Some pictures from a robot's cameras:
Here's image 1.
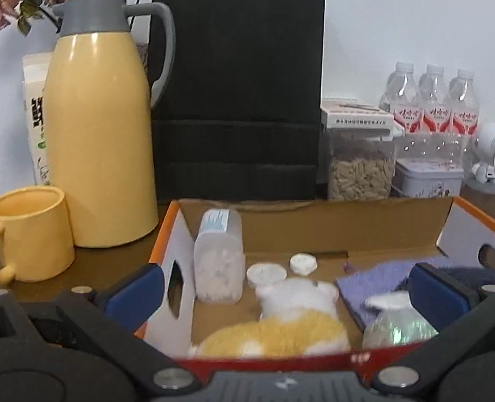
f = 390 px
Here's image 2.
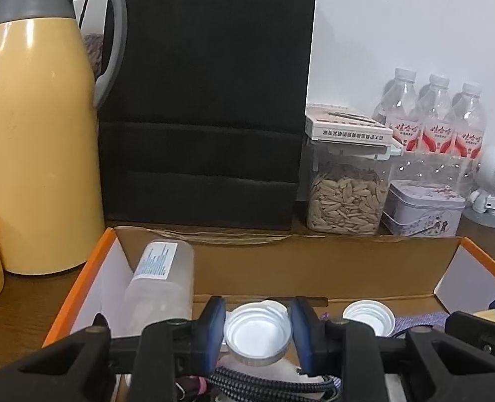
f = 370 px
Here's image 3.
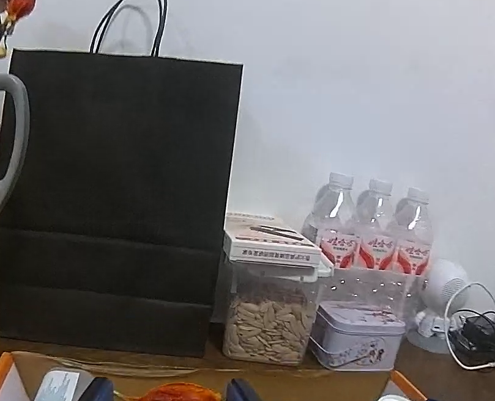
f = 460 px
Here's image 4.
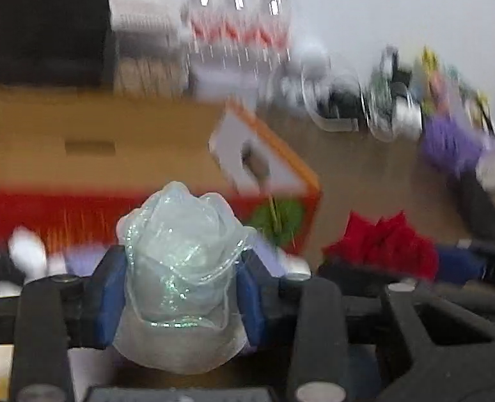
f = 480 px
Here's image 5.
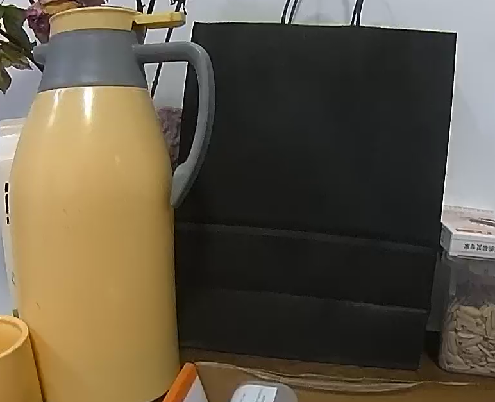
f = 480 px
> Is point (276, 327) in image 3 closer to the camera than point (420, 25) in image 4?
yes
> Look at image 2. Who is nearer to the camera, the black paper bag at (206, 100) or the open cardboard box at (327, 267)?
the open cardboard box
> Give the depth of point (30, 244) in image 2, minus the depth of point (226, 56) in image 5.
-5.5 inches
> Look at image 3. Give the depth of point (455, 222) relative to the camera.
approx. 26.8 inches
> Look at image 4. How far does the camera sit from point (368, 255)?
approx. 8.4 inches
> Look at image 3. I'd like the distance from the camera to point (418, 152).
approx. 25.7 inches
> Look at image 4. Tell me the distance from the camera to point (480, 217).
approx. 21.3 inches
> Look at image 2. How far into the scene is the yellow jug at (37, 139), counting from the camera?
approx. 11.6 inches
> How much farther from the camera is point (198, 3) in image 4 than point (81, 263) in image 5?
15.9 inches
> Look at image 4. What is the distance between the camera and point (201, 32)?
approx. 28.8 inches
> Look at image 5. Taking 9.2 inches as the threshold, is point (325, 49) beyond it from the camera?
yes
